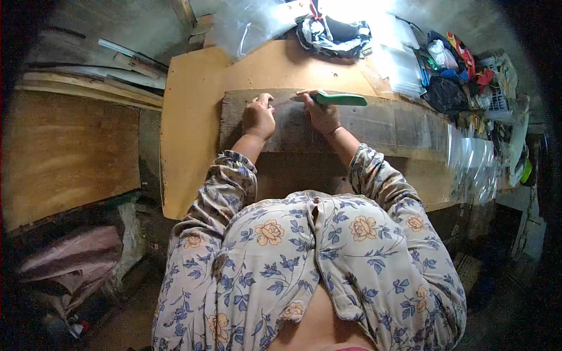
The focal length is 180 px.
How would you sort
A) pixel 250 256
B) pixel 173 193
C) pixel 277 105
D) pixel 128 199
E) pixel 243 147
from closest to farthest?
1. pixel 250 256
2. pixel 243 147
3. pixel 277 105
4. pixel 173 193
5. pixel 128 199

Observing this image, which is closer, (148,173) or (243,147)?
(243,147)

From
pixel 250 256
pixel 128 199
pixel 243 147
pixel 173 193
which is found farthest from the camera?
pixel 128 199

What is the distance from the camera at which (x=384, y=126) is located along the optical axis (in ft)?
1.294

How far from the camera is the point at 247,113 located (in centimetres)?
34.7

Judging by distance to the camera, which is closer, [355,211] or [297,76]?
[355,211]

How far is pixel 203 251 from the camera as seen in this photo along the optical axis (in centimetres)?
23.0

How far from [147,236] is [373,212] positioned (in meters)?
1.832

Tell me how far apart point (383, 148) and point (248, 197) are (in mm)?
353

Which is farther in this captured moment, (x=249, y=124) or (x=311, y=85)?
(x=311, y=85)

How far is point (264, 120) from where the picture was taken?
1.160 feet

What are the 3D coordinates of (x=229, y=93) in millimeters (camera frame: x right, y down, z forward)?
(-116, -206, 414)

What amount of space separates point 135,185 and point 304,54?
6.030 feet

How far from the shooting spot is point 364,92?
0.422 metres

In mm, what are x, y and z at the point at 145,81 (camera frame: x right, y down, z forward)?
(-763, -552, 747)

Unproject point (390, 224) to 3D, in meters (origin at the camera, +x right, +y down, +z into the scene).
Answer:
(0.152, 0.065, 0.196)

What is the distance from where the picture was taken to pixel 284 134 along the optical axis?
41.1cm

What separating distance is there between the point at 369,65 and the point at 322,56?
0.149 meters

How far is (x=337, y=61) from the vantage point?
0.419m

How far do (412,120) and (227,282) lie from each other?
22.18 inches

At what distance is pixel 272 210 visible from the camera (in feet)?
0.820

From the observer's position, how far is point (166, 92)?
17.37 inches

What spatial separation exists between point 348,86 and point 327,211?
1.230 ft
